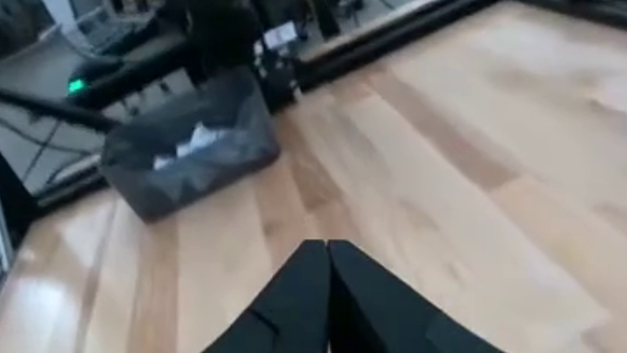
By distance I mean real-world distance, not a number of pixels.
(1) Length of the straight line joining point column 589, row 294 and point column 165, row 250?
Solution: 0.382m
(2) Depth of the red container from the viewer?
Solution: I can't spot any red container.
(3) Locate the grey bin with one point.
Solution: column 194, row 159
